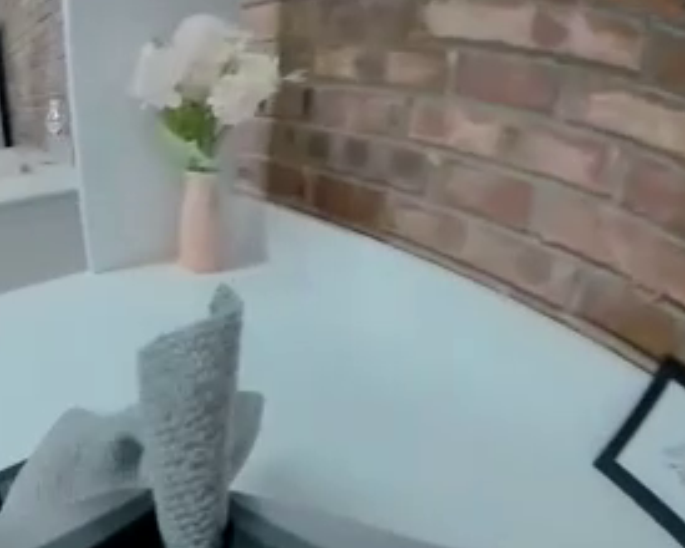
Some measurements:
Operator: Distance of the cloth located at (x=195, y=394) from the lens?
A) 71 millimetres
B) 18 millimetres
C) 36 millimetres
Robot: A
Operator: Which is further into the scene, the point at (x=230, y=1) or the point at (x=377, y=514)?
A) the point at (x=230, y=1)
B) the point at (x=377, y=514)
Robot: A
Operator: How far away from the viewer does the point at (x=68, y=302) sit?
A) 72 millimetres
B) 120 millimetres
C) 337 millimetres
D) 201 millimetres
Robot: C
